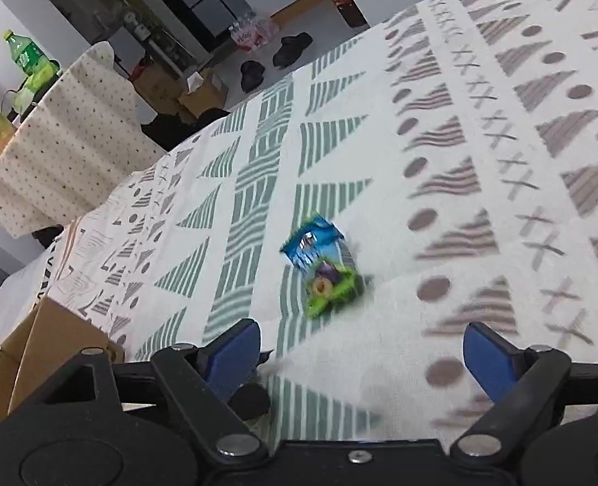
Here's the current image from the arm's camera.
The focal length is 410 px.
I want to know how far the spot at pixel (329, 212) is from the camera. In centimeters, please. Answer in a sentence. Along the camera's viewing axis, the spot at pixel (329, 212) is 29.6 centimeters out.
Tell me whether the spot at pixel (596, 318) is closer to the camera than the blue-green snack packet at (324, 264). Yes
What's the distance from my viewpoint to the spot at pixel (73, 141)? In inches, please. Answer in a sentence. Measured from the camera, the spot at pixel (73, 141) is 33.5 inches away.
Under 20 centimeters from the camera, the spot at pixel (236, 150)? No
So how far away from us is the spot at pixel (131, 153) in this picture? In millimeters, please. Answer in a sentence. Relative to the camera, the spot at pixel (131, 153) sits at a depth of 960 millimeters.
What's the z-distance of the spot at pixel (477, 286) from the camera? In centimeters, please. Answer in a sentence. In camera coordinates, the spot at pixel (477, 286) has a depth of 18.7 centimeters.
